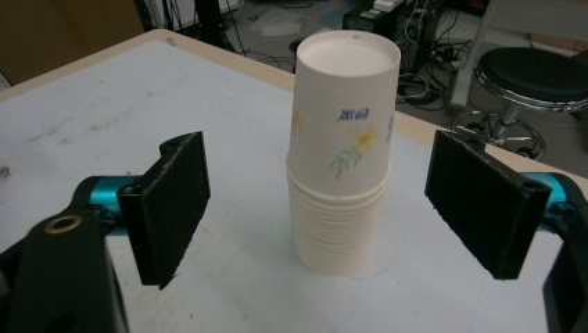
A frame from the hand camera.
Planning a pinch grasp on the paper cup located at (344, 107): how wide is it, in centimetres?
It's about 5.5 centimetres across.
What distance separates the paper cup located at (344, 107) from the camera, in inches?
About 5.9 inches from the camera.
